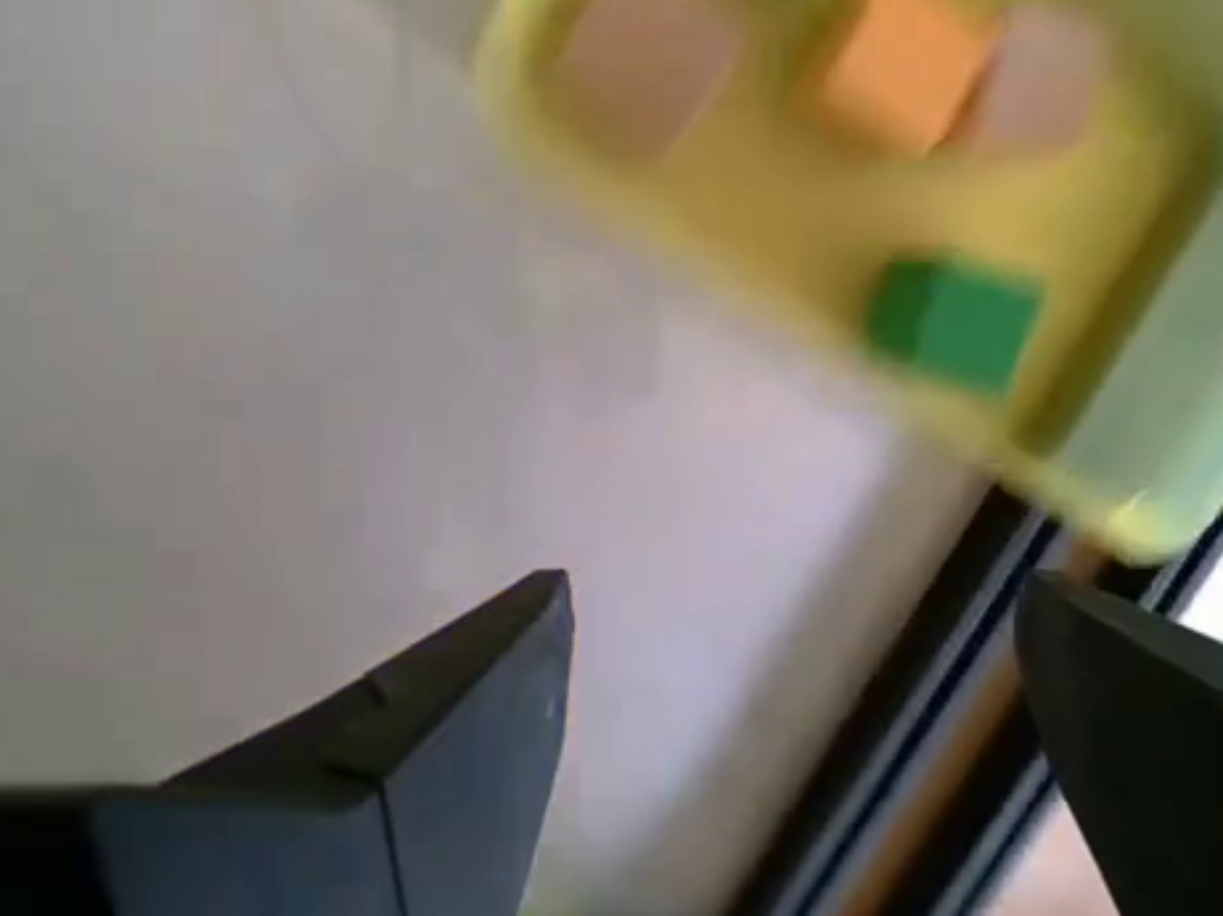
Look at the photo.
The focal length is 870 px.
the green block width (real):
2.9 cm
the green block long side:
4.2 cm
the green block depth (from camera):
20.8 cm
